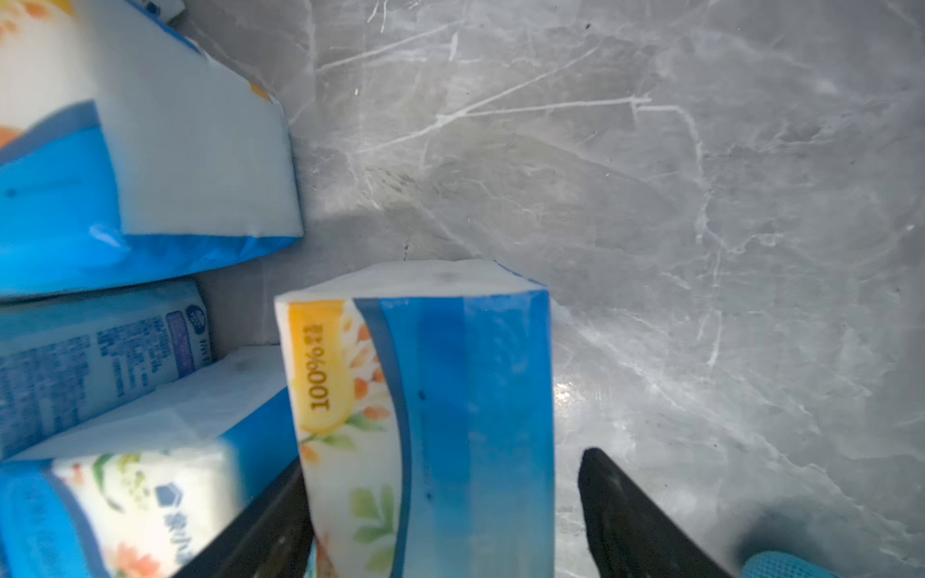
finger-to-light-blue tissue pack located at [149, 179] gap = 10.6 cm
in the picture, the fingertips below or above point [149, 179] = below
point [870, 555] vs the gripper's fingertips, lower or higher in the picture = lower
